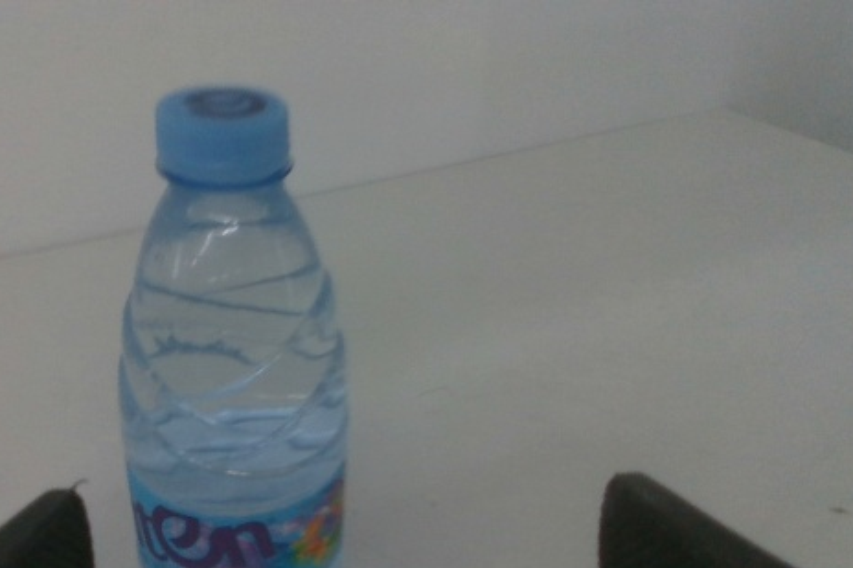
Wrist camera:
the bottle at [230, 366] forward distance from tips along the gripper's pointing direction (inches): 3.3
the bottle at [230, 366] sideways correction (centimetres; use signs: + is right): -2.5
